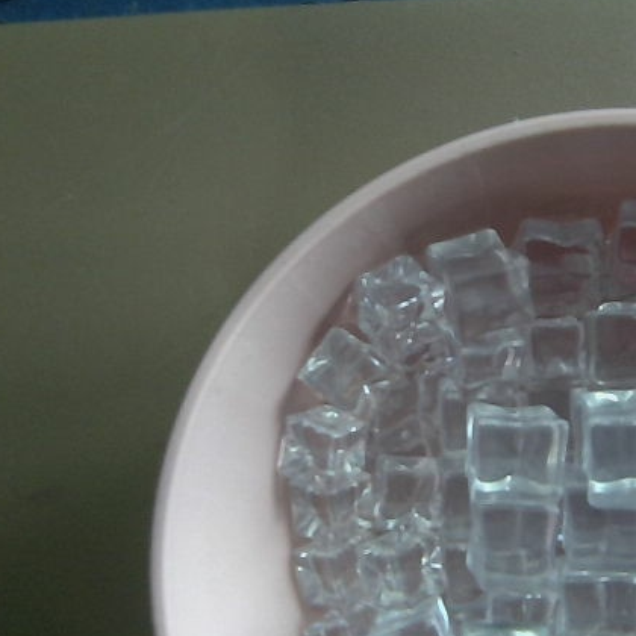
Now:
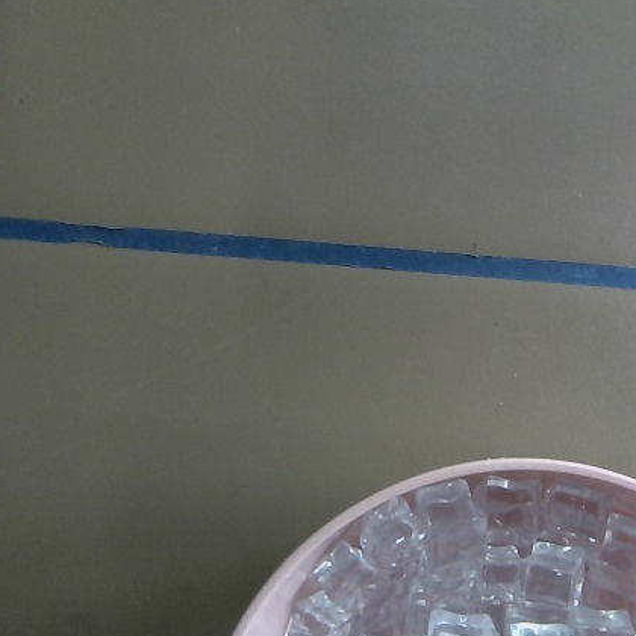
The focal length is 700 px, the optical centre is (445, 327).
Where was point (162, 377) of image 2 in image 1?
[95, 183]
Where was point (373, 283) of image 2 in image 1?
[345, 22]
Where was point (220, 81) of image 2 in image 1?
out of view
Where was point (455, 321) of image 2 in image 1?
[459, 58]
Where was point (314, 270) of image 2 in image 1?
[266, 15]
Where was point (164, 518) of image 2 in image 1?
[124, 361]
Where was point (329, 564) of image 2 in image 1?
[322, 361]
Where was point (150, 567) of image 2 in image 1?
[117, 423]
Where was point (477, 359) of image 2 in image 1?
[495, 105]
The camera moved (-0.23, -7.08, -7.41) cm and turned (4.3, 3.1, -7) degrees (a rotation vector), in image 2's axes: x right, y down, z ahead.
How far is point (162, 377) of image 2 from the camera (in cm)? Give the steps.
In image 1: (95, 183)
Lens distortion: small
Without the rotation = (95, 183) rotated by (-4.3, -3.1, 7) degrees = (70, 189)
Parallax in y = 189 - 377 = -188 px
Pixels from centre = 189 - 327 = -138 px
Depth = (focal length · move down - pixels from centre · move ahead) / parallax = (700 · (-7.08) - (-138) · (-7.41)) / (-188) = (-4956 - 1022.58) / (-188) = -5978.58 / (-188) = 31.8 cm
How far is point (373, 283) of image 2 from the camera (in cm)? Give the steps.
In image 1: (345, 22)
Lens distortion: small
Without the rotation = (345, 22) rotated by (-4.3, -3.1, 7) degrees = (344, 69)
Parallax in y = 69 - 283 = -214 px
Pixels from centre = 69 - 327 = -258 px
Depth = (focal length · move down - pixels from centre · move ahead) / parallax = (700 · (-7.08) - (-258) · (-7.41)) / (-214) = (-4956 - 1911.78) / (-214) = -6867.78 / (-214) = 32.1 cm
